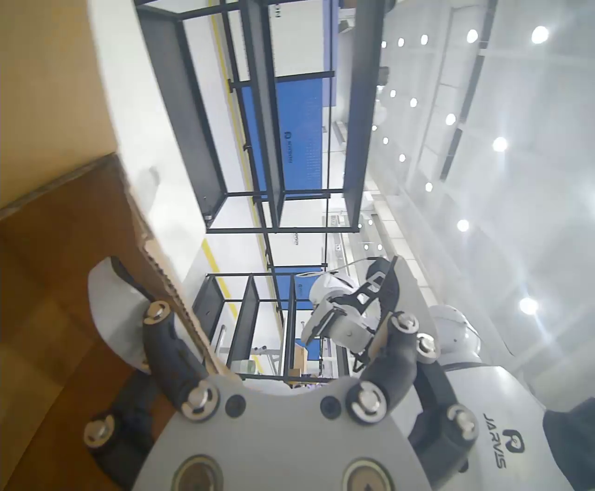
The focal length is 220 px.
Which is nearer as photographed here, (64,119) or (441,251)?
(64,119)

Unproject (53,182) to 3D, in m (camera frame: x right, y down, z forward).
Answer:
(-0.103, -0.030, 0.092)

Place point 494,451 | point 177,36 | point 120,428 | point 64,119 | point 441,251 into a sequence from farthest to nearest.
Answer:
point 441,251 → point 177,36 → point 494,451 → point 64,119 → point 120,428

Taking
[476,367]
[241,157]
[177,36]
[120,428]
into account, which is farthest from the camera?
[241,157]

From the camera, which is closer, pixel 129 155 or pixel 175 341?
pixel 175 341

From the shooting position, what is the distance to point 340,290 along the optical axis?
39.7 cm

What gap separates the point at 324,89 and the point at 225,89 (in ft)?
3.66

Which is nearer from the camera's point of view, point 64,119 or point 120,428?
point 120,428

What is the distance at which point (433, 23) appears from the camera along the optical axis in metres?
3.41

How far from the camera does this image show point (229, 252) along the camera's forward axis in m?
2.45

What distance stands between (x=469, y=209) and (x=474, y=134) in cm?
124.5

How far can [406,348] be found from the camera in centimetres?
7.1

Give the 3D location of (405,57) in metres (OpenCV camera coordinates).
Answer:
(2.428, -3.847, 4.196)

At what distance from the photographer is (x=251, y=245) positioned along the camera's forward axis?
3252mm

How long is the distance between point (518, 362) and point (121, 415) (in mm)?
5157

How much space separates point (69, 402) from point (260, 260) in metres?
3.50

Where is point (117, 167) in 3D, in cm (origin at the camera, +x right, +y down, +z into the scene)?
(-10.0, -4.9, 12.9)

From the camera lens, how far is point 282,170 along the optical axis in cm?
115.3

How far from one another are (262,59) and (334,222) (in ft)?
11.34

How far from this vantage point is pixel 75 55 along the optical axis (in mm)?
86

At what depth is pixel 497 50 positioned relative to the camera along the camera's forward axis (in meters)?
2.79

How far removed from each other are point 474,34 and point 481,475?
16.640 feet

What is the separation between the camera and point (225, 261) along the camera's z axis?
2.33 metres
